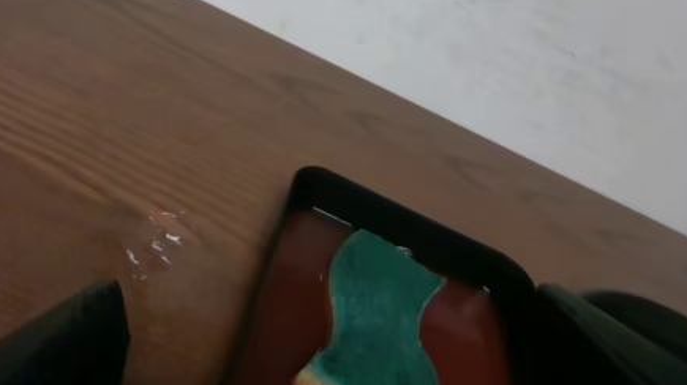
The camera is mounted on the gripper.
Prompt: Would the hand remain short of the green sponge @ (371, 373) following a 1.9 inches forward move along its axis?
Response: yes

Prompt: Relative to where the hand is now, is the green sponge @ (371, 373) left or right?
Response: right

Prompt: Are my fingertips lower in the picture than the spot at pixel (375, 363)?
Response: no

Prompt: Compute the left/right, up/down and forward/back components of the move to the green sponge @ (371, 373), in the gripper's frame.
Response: right by 0.9 inches / down by 6.4 inches / forward by 4.5 inches

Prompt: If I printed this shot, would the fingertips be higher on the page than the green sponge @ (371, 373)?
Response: yes

